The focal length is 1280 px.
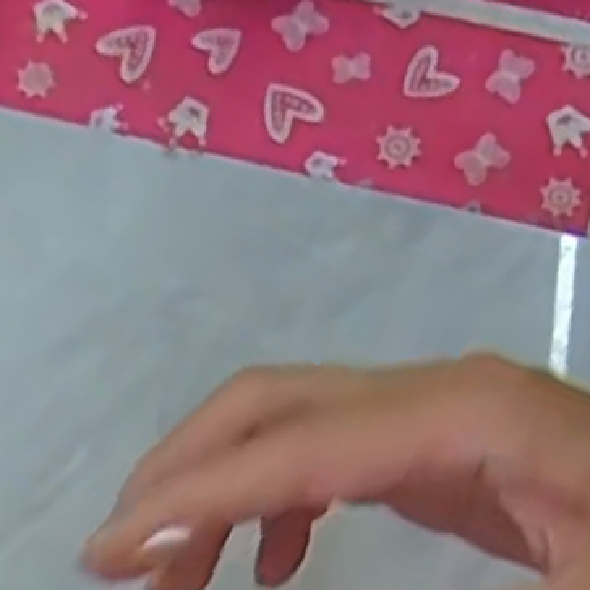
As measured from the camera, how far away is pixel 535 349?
43.1 centimetres

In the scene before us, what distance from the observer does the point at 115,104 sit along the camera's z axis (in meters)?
0.472

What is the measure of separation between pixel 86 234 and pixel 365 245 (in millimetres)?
96

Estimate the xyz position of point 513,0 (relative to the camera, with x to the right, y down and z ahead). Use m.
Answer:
(0.081, -0.110, 0.467)

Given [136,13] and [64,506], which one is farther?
[136,13]

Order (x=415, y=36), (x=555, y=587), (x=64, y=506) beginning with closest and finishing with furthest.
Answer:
1. (x=555, y=587)
2. (x=64, y=506)
3. (x=415, y=36)

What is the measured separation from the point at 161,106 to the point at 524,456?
9.59 inches

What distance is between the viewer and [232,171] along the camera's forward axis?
0.449 metres

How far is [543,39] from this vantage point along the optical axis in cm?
46.9

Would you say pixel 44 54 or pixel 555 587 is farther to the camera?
pixel 44 54

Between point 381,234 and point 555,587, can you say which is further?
point 381,234

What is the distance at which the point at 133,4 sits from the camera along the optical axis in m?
0.486

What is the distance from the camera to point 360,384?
289 millimetres

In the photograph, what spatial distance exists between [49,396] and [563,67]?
21.8cm

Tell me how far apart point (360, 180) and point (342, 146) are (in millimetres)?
14

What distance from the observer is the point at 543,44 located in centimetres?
46.9

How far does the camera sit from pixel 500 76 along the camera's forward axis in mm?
462

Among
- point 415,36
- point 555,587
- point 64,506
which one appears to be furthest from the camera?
point 415,36

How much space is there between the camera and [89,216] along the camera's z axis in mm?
442

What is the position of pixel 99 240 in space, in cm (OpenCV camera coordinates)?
(-6.6, -1.9, 43.9)

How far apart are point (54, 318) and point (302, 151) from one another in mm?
107

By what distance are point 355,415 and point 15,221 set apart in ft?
0.670

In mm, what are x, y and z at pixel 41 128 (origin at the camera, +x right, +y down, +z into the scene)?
(-90, -59, 457)
